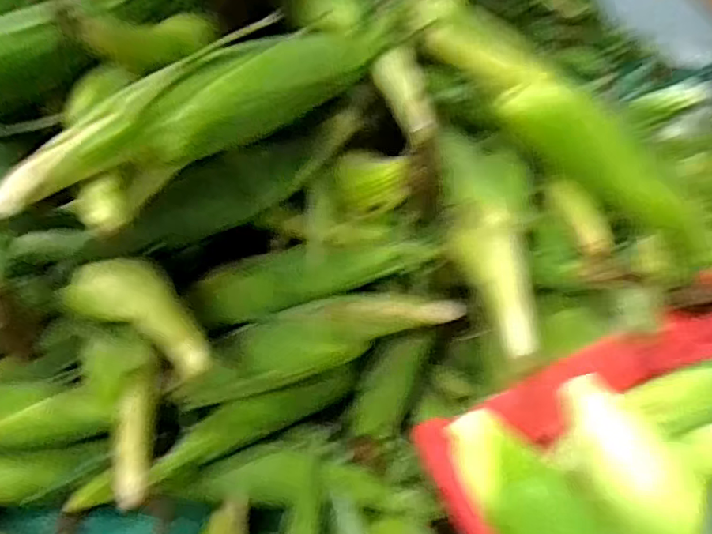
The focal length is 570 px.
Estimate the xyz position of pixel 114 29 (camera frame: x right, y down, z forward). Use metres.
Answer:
(-0.181, -0.178, 0.419)

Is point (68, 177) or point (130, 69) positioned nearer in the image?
point (68, 177)

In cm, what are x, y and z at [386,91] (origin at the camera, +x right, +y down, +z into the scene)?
(2.6, -15.3, 50.3)

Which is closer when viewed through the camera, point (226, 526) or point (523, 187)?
point (226, 526)

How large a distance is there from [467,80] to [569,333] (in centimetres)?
27.5

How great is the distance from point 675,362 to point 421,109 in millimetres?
366

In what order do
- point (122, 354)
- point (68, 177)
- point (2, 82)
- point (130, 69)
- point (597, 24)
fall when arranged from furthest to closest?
1. point (597, 24)
2. point (122, 354)
3. point (2, 82)
4. point (130, 69)
5. point (68, 177)

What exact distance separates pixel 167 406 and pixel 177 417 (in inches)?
0.63

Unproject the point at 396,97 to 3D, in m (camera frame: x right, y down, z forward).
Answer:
(0.034, -0.147, 0.501)

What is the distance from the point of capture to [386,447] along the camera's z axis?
60.5cm

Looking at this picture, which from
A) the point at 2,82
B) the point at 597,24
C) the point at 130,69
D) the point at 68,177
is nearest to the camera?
the point at 68,177

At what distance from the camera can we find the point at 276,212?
0.536 meters

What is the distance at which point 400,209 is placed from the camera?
544 mm

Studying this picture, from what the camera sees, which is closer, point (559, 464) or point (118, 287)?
point (559, 464)

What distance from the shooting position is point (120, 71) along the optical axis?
44.3 cm

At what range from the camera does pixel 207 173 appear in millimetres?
471

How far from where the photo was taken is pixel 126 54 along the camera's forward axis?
1.417 feet

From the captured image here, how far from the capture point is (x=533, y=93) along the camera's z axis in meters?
0.572

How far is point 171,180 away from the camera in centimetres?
45.1

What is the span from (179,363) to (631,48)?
129.0 cm

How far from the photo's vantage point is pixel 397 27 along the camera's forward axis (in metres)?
0.533

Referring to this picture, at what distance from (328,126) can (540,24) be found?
3.202 ft

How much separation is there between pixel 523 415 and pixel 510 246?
150mm
